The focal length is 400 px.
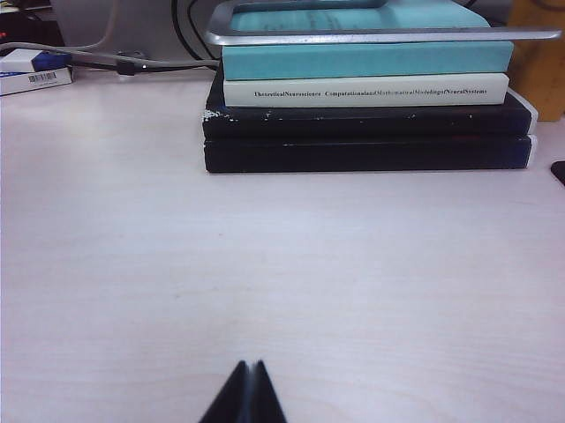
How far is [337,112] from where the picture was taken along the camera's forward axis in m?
0.355

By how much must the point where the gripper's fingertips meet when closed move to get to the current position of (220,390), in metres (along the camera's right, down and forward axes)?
(-0.025, 0.055, 0.109)

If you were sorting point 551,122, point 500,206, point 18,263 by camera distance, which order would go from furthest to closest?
point 551,122, point 500,206, point 18,263

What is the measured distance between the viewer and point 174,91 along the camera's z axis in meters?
0.519

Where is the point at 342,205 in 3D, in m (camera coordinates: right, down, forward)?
(0.045, -0.004, 0.328)

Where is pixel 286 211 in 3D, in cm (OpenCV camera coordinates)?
(-0.1, 0.1, 32.3)

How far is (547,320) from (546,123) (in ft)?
0.942

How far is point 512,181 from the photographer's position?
13.94 inches

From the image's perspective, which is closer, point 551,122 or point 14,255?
point 14,255

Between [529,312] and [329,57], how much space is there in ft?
0.807

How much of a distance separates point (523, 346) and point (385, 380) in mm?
83

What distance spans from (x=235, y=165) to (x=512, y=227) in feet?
0.757

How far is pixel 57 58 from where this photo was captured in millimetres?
520

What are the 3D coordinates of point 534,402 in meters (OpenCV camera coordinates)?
(0.123, 0.096, 0.201)

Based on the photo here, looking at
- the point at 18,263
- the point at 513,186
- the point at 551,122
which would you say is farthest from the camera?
the point at 551,122

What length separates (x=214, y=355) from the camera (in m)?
0.223

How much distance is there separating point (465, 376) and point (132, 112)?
0.427 meters

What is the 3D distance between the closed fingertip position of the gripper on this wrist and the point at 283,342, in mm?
139

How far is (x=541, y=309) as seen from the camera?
245 millimetres

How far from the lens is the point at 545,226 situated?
30.5cm

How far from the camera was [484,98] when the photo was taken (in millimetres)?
360

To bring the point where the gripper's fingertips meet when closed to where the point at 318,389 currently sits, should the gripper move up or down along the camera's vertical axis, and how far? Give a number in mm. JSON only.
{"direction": "down", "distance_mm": 55}

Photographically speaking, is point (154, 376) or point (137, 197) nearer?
point (154, 376)

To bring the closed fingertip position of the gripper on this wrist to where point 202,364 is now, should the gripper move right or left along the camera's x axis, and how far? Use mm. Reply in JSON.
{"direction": "left", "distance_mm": 37}

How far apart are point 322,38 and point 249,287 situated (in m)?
0.220

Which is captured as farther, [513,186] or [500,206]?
[513,186]

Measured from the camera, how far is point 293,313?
245mm
